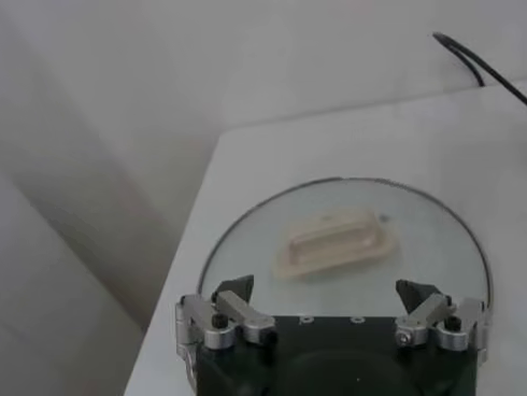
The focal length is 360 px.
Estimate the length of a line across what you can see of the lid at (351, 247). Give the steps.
Real span ≈ 28.1 cm
Endpoints: (214, 247), (480, 247)
Span in the image = 480 - 214 = 266 px
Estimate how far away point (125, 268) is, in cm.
84.2
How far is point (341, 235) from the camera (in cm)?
31.3
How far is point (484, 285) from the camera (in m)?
0.310
